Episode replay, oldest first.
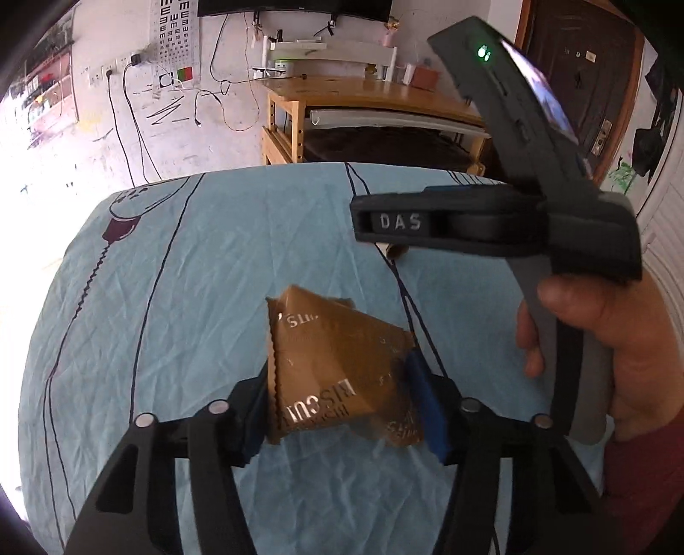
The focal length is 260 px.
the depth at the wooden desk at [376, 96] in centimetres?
73.5

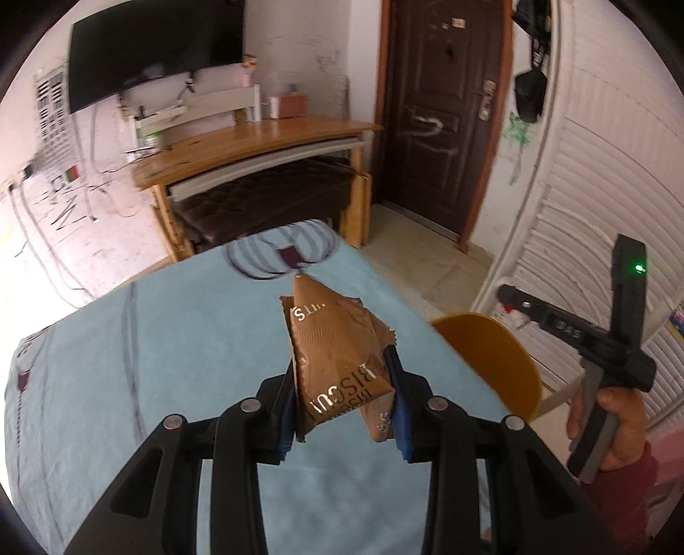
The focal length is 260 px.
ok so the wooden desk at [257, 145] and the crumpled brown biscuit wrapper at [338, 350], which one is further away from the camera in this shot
wooden desk

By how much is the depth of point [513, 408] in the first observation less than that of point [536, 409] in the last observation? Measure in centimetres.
14.8

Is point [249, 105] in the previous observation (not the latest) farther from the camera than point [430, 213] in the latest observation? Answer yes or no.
No.

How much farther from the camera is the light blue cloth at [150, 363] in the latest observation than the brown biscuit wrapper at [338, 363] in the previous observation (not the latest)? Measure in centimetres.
9.9

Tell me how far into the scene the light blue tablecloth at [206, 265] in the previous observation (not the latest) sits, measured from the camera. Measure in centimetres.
16.2

